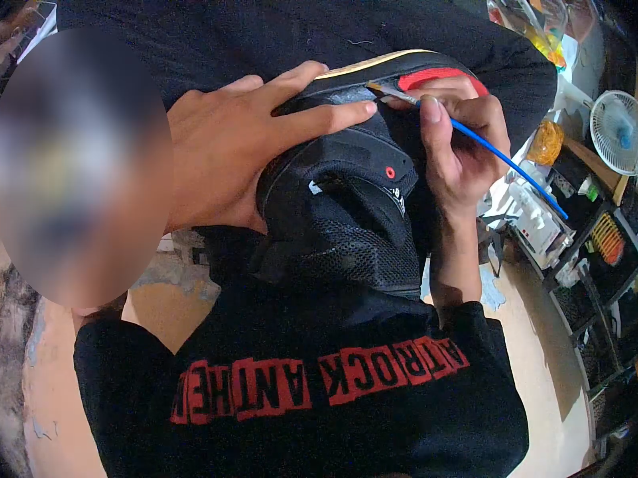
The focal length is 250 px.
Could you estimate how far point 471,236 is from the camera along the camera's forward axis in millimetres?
231

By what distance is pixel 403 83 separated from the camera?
0.504ft

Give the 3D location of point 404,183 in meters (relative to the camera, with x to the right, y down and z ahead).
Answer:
(0.066, -0.042, 0.175)

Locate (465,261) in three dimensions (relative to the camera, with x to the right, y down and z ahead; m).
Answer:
(0.177, 0.028, 0.255)

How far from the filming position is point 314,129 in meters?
0.138

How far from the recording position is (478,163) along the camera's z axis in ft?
0.448

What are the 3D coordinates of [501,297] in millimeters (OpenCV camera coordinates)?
(622, 200, 643)

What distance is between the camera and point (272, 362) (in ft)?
0.580

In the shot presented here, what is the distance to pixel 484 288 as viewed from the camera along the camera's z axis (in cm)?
66.0

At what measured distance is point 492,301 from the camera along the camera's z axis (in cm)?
61.6

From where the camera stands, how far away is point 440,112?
119 millimetres

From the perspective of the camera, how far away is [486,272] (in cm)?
71.1
